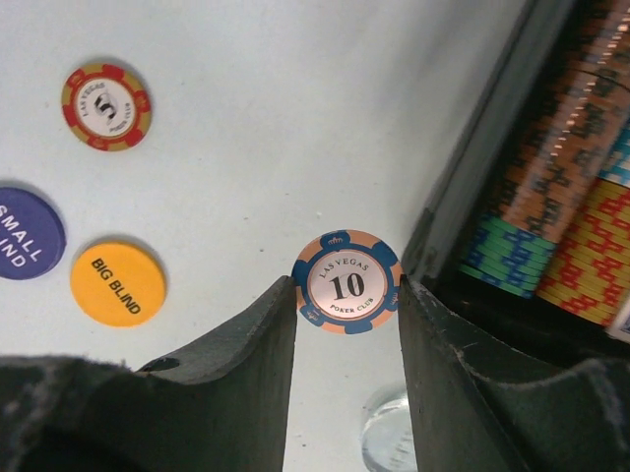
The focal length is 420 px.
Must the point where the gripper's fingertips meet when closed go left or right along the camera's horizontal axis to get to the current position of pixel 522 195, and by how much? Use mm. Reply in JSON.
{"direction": "right", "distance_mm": 77}

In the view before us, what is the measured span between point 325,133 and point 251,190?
0.047 m

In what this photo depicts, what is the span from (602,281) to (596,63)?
94 millimetres

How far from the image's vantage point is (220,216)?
222 mm

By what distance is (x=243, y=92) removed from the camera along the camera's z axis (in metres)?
0.206

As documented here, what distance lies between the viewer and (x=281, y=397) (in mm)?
106

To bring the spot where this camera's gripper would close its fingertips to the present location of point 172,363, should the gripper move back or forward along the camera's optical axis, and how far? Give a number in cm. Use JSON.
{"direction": "back", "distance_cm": 7.2}

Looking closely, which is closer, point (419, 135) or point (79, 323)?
point (419, 135)

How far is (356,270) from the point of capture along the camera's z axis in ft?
0.474

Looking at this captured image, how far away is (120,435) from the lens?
0.041 metres

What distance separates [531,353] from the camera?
0.633 feet

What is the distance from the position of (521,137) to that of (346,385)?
0.543ft

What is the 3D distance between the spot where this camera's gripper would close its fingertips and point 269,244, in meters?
0.086

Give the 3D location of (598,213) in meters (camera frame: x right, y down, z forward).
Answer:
(0.129, -0.010, 0.182)

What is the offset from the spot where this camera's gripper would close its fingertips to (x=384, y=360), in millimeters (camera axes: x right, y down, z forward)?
(29, 55, 95)

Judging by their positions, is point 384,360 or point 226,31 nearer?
point 226,31

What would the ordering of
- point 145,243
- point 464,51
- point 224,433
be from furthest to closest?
1. point 145,243
2. point 464,51
3. point 224,433

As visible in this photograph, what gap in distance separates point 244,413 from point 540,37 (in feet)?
0.545

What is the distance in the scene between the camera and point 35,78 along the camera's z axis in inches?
8.09

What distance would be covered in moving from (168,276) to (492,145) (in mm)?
173

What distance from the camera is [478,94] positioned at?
203mm

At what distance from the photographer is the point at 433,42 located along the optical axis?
198 millimetres

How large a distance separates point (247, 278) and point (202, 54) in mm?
113

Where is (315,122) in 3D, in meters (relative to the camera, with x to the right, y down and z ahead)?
(0.001, -0.056, 0.209)

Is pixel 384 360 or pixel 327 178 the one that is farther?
pixel 384 360

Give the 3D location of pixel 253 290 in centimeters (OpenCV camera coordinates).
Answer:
(-3.3, 3.0, 23.3)

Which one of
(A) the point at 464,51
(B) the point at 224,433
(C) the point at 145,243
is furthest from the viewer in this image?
(C) the point at 145,243
